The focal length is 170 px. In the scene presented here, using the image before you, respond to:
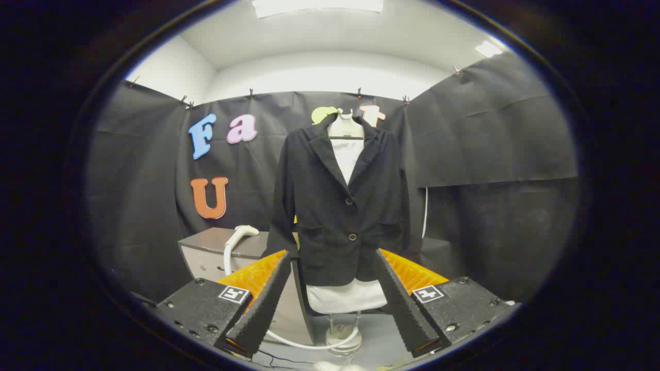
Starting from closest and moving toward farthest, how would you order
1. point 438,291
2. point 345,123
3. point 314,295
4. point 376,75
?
point 438,291
point 314,295
point 345,123
point 376,75

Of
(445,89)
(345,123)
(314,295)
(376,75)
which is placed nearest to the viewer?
(314,295)

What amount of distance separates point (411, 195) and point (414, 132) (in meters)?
0.52

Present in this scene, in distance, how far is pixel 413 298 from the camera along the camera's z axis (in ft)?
0.21

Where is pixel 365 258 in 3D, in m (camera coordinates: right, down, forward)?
(0.098, 0.256, 0.472)

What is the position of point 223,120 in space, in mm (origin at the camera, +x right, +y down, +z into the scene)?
(-754, -520, 846)

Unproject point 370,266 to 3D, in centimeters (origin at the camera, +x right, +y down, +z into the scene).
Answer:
(11.5, 28.8, 46.7)

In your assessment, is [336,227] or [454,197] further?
[454,197]

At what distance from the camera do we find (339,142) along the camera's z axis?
53.2 cm

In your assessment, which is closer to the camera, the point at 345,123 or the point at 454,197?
the point at 345,123

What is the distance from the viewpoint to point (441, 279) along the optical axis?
0.254ft

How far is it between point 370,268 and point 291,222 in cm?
31.2

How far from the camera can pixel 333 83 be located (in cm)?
102.1

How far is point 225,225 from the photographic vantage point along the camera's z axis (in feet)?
2.67

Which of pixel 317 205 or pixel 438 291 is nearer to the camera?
pixel 438 291

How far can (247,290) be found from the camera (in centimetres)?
7.0

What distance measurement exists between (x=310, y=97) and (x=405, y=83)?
87.6 cm

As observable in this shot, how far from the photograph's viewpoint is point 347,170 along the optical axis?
518mm

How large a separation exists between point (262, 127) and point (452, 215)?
4.264 feet

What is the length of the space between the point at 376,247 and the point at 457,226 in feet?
2.10

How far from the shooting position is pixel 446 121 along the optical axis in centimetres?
70.5

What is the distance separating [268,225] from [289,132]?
0.64 metres

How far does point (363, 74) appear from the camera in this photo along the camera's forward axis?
1.05 metres
